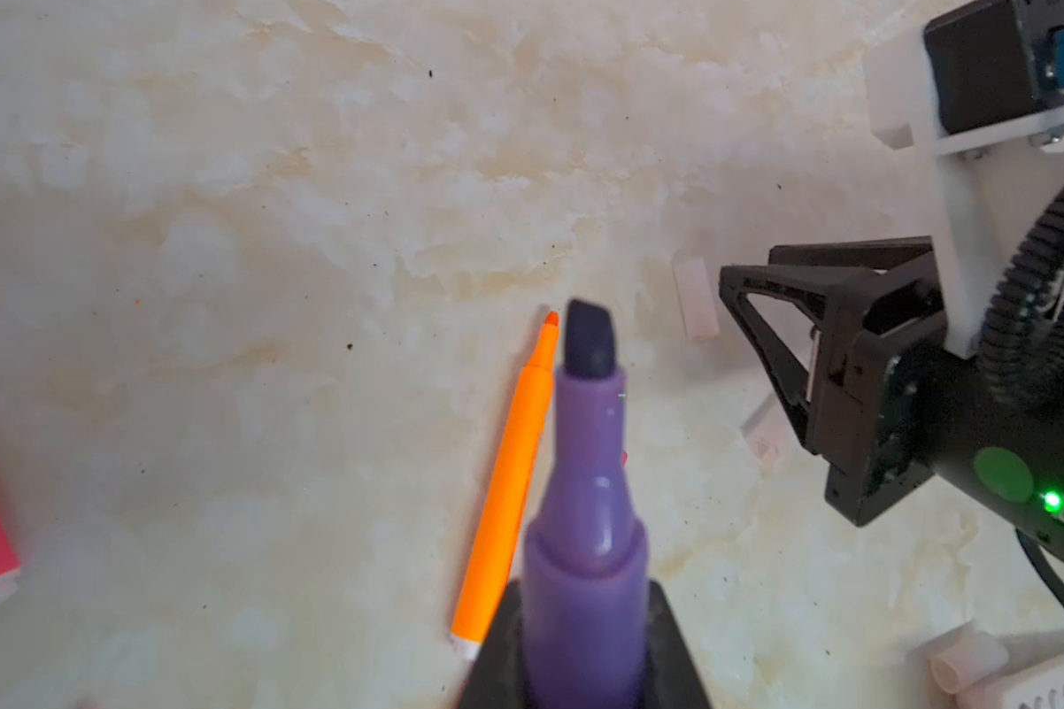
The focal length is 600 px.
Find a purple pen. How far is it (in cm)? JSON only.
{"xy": [586, 539], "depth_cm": 6.3}
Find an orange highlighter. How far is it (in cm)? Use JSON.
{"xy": [509, 488], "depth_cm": 22.3}
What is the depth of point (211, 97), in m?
0.238
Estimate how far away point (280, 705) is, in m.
0.189
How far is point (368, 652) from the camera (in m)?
0.202
